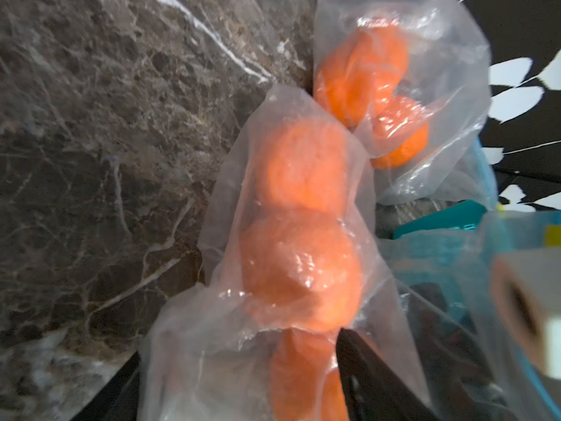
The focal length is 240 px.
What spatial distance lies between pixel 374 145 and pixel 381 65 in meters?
0.063

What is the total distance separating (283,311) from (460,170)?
0.250 m

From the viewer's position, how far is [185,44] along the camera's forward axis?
0.496ft

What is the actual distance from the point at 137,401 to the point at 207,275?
0.077 m

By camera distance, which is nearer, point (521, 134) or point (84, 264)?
point (84, 264)

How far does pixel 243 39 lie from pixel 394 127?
5.97 inches

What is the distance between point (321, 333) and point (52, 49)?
0.183 m

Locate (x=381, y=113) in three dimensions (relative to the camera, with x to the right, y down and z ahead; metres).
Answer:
(0.088, -0.081, 0.225)

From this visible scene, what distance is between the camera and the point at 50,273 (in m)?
0.089

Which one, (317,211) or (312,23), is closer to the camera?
(317,211)

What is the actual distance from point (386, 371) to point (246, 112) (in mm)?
169

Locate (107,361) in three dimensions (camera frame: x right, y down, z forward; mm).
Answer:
(-78, 64, 100)

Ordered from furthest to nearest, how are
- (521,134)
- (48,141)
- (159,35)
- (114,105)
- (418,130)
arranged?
(521,134), (418,130), (159,35), (114,105), (48,141)

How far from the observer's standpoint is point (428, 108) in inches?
9.51

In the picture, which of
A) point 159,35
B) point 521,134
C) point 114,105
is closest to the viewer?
point 114,105

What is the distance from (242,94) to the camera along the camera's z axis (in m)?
0.184

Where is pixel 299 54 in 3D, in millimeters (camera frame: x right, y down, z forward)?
(18, -152, 253)

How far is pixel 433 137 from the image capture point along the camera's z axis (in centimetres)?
24.9

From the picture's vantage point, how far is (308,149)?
0.466 feet

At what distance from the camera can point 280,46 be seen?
0.230 meters

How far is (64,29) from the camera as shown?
0.334 ft

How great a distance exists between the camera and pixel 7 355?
0.078 metres

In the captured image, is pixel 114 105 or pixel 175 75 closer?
pixel 114 105
